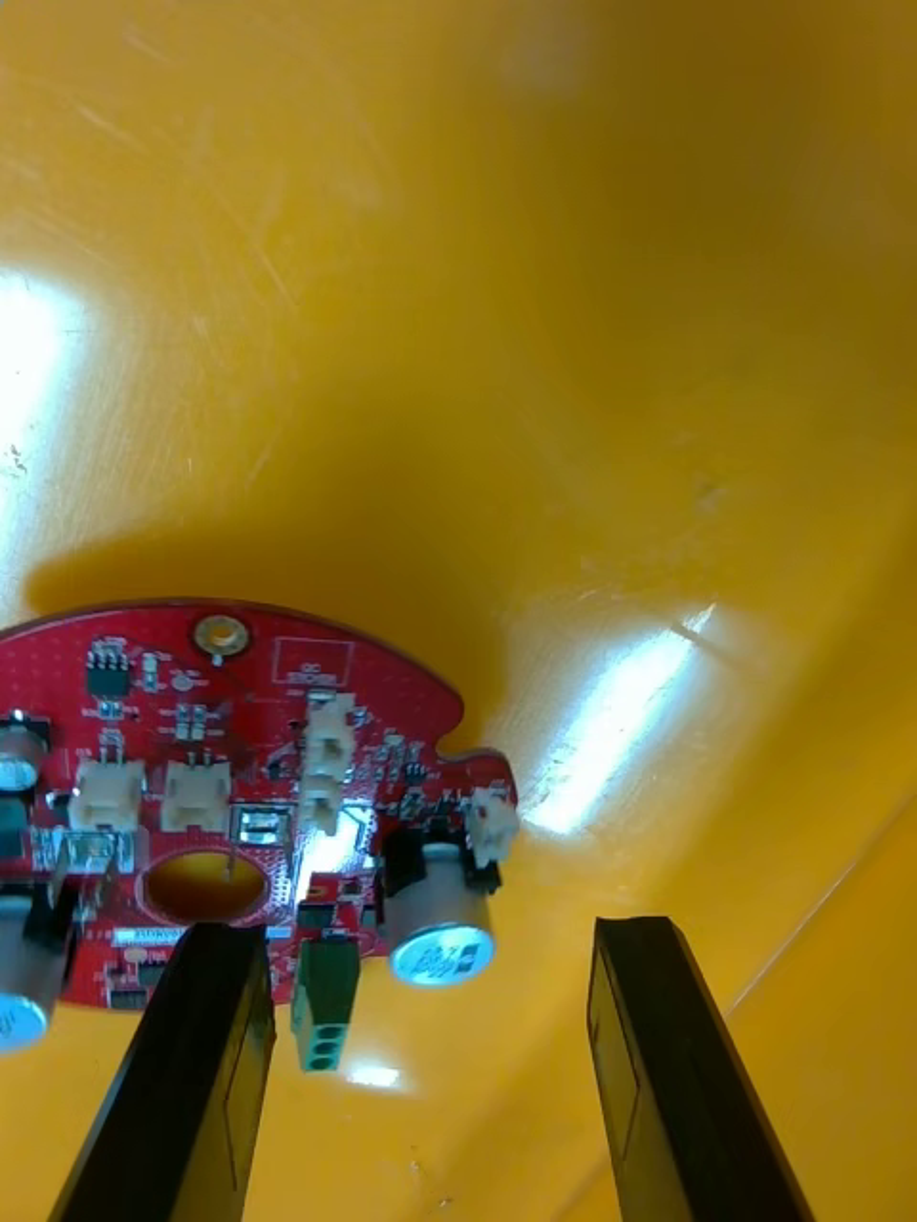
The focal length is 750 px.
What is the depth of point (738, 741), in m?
0.131
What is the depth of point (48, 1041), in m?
0.138
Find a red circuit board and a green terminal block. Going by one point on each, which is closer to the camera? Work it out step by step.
Red circuit board: pixel (258, 711), depth ≈ 9.9 cm
Green terminal block: pixel (325, 982), depth ≈ 12.3 cm
Depths: 9.9 < 12.3
Answer: red circuit board
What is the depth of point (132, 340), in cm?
9.0
